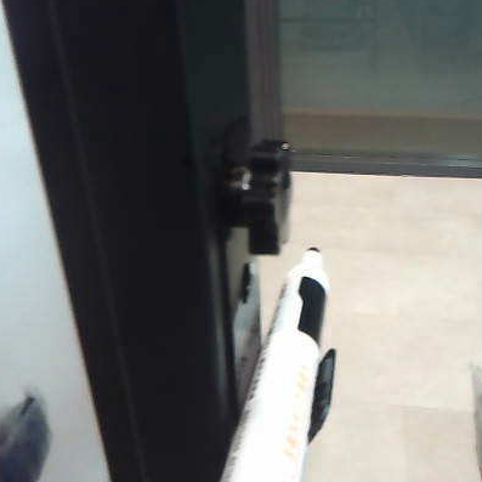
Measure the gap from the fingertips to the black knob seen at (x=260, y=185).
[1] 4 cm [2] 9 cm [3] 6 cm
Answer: 1
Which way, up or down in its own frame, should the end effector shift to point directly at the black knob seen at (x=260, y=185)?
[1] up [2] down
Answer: 1
